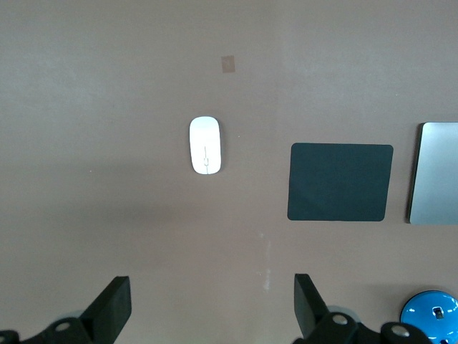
How far forward is the white mouse, measured from the fingertips along where the gripper points in mm?
374
What's the sideways correction so the jaws line up with the white mouse in mm?
left by 41
In the gripper's camera frame: up or down to point at the white mouse?
up
